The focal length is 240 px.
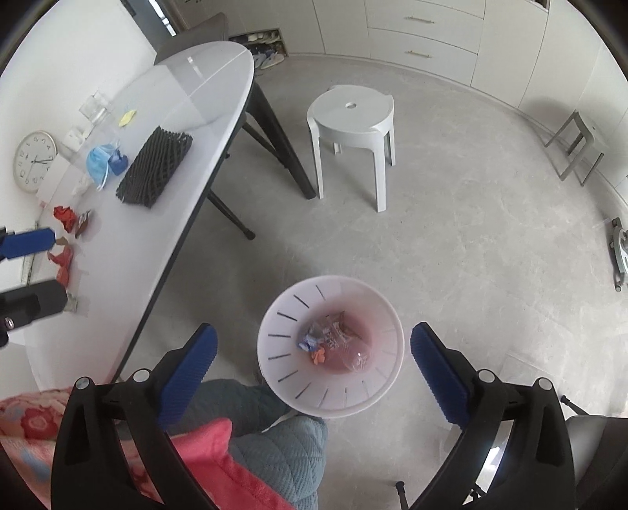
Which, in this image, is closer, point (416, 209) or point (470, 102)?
point (416, 209)

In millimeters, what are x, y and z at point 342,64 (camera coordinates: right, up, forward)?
(239, 1532, 1450)

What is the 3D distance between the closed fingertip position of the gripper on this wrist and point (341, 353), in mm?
494

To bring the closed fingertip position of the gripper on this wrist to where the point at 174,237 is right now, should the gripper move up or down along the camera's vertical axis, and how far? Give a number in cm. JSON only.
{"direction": "up", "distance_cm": 6.1}

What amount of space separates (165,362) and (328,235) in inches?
38.32

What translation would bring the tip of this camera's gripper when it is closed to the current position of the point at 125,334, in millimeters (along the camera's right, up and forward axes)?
(-228, -55, 90)

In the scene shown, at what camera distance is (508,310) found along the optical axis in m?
0.764

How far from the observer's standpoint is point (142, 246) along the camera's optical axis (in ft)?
0.822

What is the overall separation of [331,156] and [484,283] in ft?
3.093

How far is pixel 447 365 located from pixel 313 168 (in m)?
1.182

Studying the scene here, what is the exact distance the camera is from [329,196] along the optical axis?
108.9cm

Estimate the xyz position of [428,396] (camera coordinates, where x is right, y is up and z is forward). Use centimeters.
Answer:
(44.2, -52.5, 74.4)

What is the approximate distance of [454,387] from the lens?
0.064m

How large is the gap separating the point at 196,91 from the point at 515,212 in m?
1.350

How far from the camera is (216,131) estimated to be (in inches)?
11.23

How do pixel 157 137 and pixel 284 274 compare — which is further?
pixel 284 274

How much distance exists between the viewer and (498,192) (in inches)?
36.37

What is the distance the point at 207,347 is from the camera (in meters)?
0.098

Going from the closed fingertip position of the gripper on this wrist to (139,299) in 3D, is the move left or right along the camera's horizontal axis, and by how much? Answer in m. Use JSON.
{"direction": "left", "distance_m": 0.204}

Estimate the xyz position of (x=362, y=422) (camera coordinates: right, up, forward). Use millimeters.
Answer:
(191, -628, 762)

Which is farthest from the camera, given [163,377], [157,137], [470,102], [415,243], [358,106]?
[470,102]

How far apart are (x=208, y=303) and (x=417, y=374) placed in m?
0.950

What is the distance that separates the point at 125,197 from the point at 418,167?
117.0cm

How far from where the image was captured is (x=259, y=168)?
4.031 feet

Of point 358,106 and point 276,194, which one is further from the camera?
point 276,194

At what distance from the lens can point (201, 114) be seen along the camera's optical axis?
315mm

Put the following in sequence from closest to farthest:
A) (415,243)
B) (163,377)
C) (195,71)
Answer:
(163,377)
(195,71)
(415,243)
